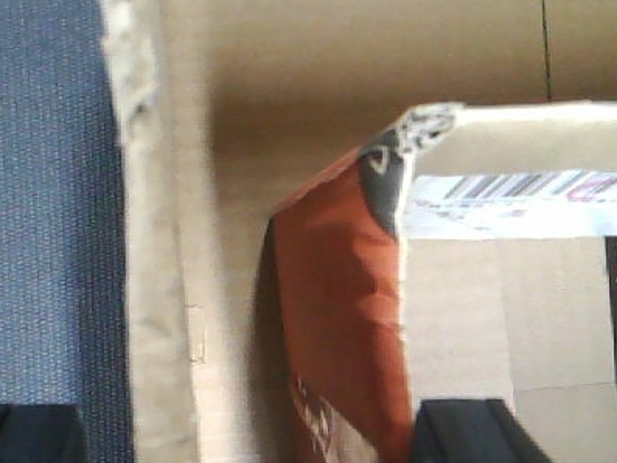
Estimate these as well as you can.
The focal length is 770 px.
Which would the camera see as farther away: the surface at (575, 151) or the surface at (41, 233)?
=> The surface at (41, 233)
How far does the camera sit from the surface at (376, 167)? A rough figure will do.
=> Approximately 11 cm
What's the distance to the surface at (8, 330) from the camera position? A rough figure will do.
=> Approximately 25 cm
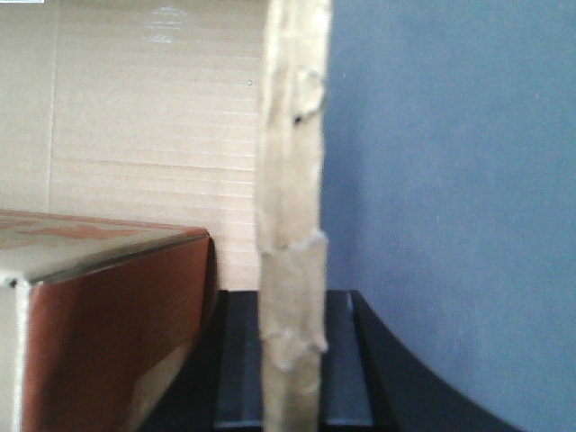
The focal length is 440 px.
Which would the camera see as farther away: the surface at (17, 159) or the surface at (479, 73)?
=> The surface at (479, 73)
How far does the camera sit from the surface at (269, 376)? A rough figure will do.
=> Approximately 7 cm
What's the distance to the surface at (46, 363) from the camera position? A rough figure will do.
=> Approximately 11 cm
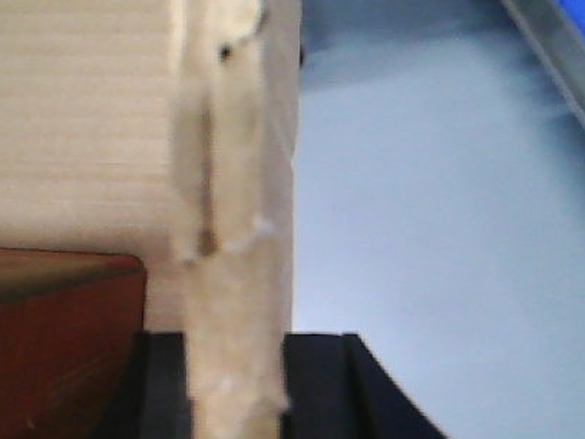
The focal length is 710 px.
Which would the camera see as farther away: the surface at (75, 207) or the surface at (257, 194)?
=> The surface at (75, 207)
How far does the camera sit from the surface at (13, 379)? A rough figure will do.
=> Approximately 18 cm
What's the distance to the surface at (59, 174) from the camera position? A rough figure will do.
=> Approximately 27 cm
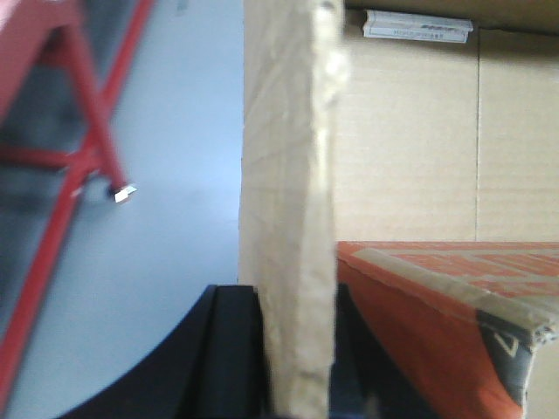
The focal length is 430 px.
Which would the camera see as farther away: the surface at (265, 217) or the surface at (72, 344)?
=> The surface at (72, 344)
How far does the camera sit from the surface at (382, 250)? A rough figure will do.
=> Approximately 24 cm
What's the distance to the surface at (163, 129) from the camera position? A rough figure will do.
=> Approximately 107 cm
